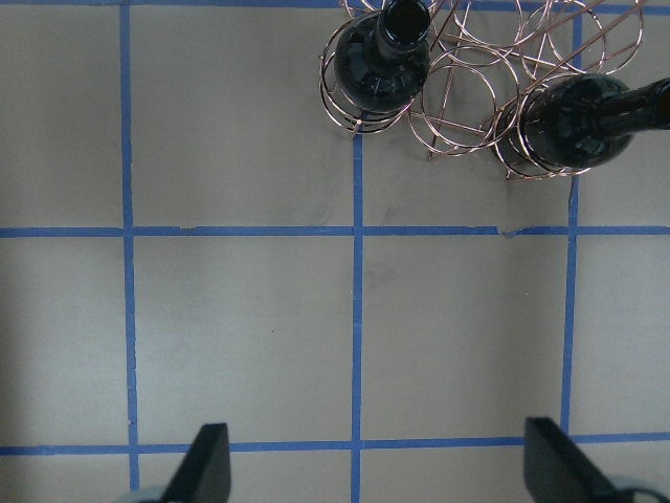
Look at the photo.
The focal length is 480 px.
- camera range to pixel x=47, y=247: 50.9 centimeters.
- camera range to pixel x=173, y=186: 51.1 centimeters.
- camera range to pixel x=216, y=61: 50.3 centimeters.
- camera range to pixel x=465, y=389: 54.2 centimeters.
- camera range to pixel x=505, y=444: 54.9 centimeters.
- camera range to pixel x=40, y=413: 52.2 centimeters.
